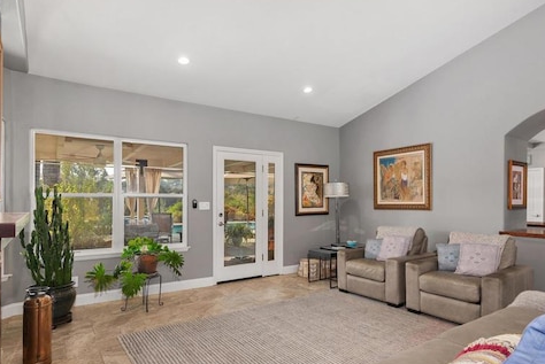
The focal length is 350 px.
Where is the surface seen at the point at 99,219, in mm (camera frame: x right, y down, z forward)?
(-2134, 480, 4386)

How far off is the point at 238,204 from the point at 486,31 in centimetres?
394

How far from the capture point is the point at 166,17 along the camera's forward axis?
130 inches

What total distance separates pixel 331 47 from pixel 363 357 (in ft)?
10.6

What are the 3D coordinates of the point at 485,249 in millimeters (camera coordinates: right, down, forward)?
(2244, 716, 3517)

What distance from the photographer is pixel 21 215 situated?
2145 mm

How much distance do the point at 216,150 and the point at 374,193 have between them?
261 cm

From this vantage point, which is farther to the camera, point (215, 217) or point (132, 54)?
point (215, 217)

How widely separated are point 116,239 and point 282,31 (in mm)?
3170

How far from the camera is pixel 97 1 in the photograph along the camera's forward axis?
3057 mm

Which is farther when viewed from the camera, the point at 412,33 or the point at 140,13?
the point at 412,33

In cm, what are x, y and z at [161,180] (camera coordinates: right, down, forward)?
(-150, 0, 481)

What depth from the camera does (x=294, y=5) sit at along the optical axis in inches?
130

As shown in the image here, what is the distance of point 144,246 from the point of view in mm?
4147

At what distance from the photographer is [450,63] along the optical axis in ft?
15.1

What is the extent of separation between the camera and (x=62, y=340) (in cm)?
314

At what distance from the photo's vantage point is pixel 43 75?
4.09 m

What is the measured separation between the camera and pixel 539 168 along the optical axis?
696cm

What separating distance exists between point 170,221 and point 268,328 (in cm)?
221

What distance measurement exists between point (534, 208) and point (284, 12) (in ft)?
22.5

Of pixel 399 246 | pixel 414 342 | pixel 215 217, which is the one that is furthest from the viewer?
pixel 215 217

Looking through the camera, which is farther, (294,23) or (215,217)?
(215,217)

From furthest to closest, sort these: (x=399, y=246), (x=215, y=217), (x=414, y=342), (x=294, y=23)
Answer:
1. (x=215, y=217)
2. (x=399, y=246)
3. (x=294, y=23)
4. (x=414, y=342)
